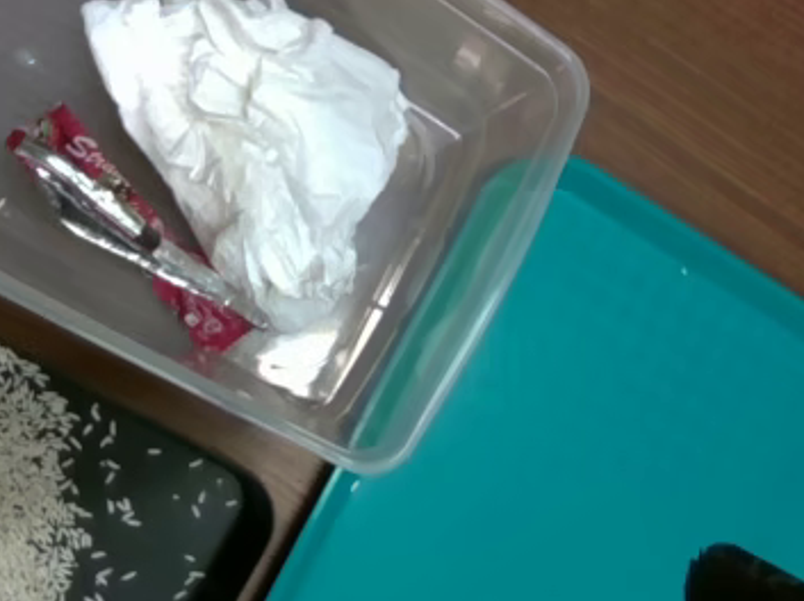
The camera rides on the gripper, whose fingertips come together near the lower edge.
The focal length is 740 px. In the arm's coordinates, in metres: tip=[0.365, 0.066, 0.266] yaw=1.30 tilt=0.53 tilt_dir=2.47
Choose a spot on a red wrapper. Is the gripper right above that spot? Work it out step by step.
Red wrapper: pixel (215, 324)
Spot straight below the gripper: (229, 420)
Error right in the image: about 0.000 m
Error up in the image: about 0.033 m
Image right, in the arm's axes = (cos(yaw), sin(yaw)) = (cos(1.30), sin(1.30)) = (0.267, 0.964)
Image up, in the arm's axes = (-sin(yaw), cos(yaw)) = (-0.964, 0.267)
Move = error right * image right + error up * image up = 0.000 * (0.267, 0.964) + 0.033 * (-0.964, 0.267) = (-0.032, 0.009) m
Goal = tip + move = (0.365, 0.066) + (-0.032, 0.009) = (0.333, 0.075) m
Length of the move = sqrt((-0.032)^2 + 0.009^2) = 0.033 m
Lined up (within 0.02 m)? 0.033 >= 0.02, so no
